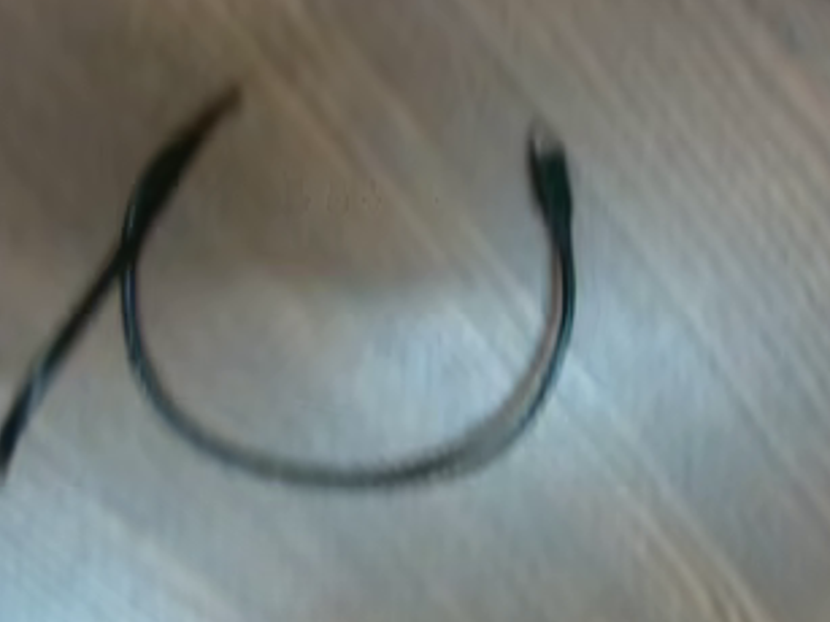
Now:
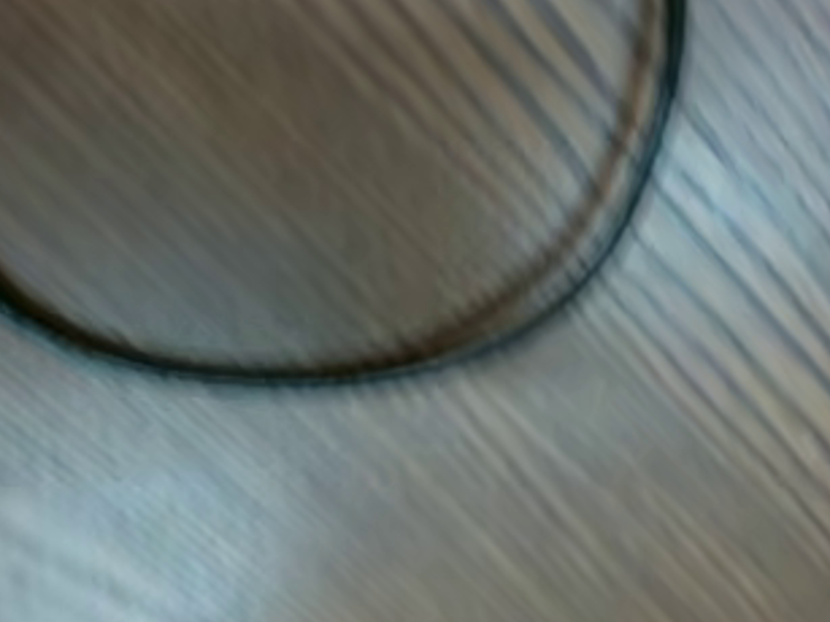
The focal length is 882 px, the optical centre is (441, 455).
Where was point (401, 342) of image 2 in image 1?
[402, 461]
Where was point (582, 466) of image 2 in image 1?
[506, 549]
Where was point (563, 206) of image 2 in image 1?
[501, 393]
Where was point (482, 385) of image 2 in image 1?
[450, 494]
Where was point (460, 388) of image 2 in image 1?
[437, 494]
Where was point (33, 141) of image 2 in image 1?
[208, 333]
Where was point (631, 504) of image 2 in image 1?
[534, 576]
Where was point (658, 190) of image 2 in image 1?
[555, 389]
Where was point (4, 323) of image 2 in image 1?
[167, 433]
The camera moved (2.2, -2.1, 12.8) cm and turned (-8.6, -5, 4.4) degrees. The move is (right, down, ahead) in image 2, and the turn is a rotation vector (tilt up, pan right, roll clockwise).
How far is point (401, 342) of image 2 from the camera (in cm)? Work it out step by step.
In image 1: (402, 461)
Lens distortion: small
With the camera's turn undone = (402, 461) rotated by (8.6, 5, -4.4) degrees = (475, 328)
Shift in x = 475 - 401 = 74 px
Pixels from centre = 475 - 441 = 34 px
Depth = (focal length * move right - pixels from centre * move ahead) / shift = (882 * 2.2 - 34 * 12.8) / 74 = (1940.4 - 435.2) / 74 = 1505.2 / 74 = 20.3 cm
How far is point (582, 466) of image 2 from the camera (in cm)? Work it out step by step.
In image 1: (506, 549)
Lens distortion: small
With the camera's turn undone = (506, 549) rotated by (8.6, 5, -4.4) degrees = (586, 408)
Shift in y = 408 - 466 = -58 px
Pixels from centre = 408 - 455 = -47 px
Depth = (focal length * move down - pixels from centre * move ahead) / shift = (882 * (-2.1) - (-47) * 12.8) / (-58) = (-1852.2 - (-601.6)) / (-58) = -1250.6 / (-58) = 21.6 cm
